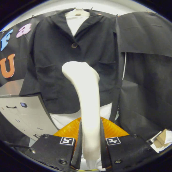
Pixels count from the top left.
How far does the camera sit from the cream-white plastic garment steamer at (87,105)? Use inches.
4.6 inches.
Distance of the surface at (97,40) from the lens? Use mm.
280 millimetres.
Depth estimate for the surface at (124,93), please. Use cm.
91.4 centimetres.
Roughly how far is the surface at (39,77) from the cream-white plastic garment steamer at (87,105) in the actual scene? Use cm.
24.5 centimetres.
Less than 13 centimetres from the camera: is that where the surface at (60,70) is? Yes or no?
No.
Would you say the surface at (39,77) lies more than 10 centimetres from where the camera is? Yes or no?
Yes.
